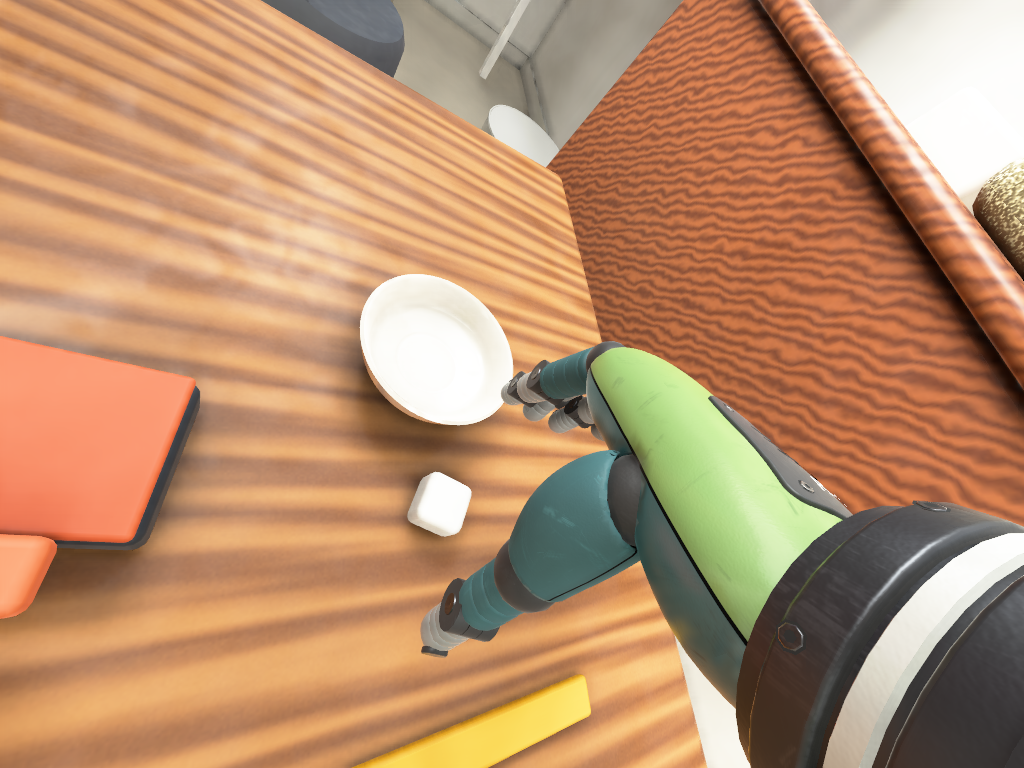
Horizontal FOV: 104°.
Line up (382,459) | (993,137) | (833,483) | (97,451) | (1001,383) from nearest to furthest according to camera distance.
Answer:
(97,451) < (382,459) < (1001,383) < (833,483) < (993,137)

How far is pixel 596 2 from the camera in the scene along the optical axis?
206.7cm

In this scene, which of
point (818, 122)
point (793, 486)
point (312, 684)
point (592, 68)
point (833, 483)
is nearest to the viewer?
point (793, 486)

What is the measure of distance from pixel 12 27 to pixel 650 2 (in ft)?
7.622

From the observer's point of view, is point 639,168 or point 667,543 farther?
point 639,168

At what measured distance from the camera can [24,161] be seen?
196 millimetres

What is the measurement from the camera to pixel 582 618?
28.2 cm

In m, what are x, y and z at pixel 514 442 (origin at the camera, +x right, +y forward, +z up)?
(0.002, 0.308, -0.045)

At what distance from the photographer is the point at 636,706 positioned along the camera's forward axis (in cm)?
28.0

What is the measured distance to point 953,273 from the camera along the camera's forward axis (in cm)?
36.1

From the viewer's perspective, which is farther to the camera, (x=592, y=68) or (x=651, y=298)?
(x=592, y=68)

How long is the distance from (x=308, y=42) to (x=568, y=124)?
7.015ft

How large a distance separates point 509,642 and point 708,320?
0.497m

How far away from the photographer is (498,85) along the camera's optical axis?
2.321m

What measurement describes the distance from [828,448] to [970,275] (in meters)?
0.196

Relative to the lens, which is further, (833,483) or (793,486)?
(833,483)

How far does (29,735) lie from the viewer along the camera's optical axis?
0.135 metres

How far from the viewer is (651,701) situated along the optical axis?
289 mm

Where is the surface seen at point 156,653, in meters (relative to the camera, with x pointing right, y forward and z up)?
(-0.142, 0.159, -0.108)

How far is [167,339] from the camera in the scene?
0.202 meters

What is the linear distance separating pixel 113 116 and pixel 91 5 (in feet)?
0.292

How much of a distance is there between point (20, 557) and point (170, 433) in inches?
2.18

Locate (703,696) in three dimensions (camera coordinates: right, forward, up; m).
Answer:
(0.583, 1.210, -0.952)
